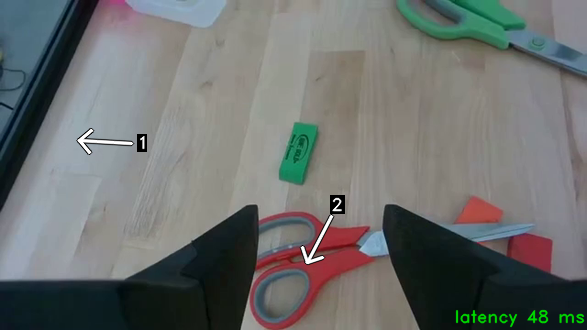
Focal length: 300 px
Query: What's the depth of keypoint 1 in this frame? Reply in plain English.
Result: Maybe 12.1 in.
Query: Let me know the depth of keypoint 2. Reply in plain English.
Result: Somewhere near 7.9 in.
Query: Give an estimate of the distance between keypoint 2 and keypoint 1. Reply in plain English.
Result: Roughly 10.7 in in a straight line.
